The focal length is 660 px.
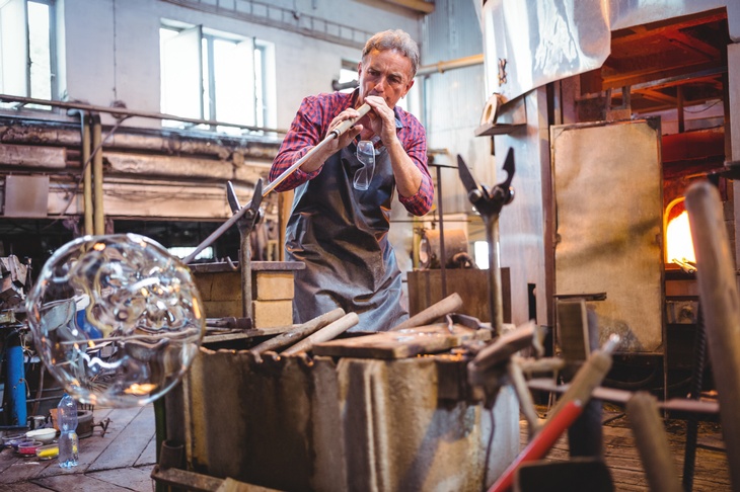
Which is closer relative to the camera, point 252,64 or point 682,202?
point 682,202

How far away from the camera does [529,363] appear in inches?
60.0

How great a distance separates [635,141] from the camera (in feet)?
18.9

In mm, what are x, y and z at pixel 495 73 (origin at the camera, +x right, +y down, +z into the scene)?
(1367, -1887, 7176)

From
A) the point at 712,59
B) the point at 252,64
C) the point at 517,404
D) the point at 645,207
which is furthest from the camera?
the point at 252,64

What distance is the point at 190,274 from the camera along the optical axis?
217cm

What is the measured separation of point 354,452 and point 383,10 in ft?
48.2

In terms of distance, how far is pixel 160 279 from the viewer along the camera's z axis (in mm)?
2125

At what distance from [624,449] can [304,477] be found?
3006mm

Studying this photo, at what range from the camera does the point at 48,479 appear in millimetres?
4465

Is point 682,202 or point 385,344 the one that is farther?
point 682,202

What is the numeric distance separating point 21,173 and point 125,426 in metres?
5.35

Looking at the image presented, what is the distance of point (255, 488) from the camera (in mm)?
2129

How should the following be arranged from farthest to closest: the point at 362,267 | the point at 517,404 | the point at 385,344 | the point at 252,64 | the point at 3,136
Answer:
the point at 252,64 → the point at 3,136 → the point at 362,267 → the point at 517,404 → the point at 385,344

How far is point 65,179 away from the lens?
1024cm

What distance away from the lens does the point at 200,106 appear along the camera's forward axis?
12.0 metres

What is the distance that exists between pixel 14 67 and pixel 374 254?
9.12m

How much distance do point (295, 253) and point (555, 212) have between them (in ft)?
10.6

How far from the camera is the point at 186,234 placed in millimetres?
12141

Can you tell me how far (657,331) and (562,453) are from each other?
213 cm

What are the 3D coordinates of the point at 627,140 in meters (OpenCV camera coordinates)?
(2.28, -0.93, 5.80)

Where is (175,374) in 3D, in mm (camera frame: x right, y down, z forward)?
(-612, 404, 2072)
